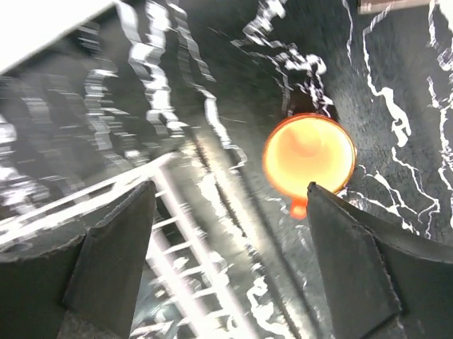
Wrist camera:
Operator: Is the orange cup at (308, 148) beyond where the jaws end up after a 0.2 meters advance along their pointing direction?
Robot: no
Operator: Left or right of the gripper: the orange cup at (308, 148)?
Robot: right
